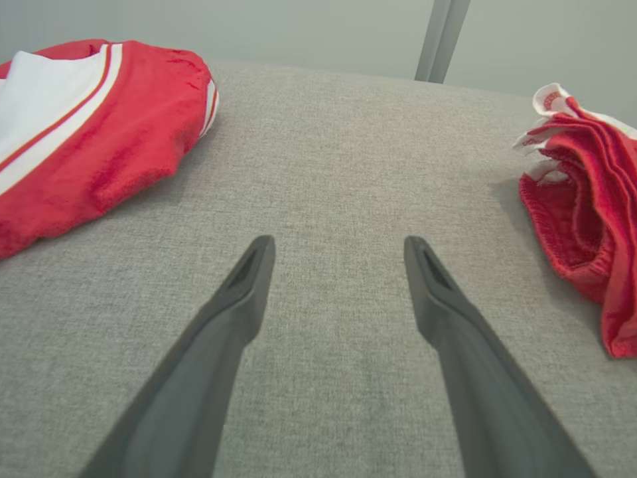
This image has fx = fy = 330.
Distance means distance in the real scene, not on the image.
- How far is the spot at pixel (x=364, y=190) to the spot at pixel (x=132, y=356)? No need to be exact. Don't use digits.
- Six inches.
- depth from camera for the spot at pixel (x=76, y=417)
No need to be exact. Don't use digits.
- Five inches.
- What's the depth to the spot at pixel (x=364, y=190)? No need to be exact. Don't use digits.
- Eight inches.
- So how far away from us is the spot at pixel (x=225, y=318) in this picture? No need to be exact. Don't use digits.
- Three inches.
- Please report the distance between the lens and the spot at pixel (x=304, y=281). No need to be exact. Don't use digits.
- Seven inches.
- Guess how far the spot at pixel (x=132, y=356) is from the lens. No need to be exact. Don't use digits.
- Six inches.
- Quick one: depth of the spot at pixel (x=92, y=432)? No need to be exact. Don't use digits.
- Five inches.
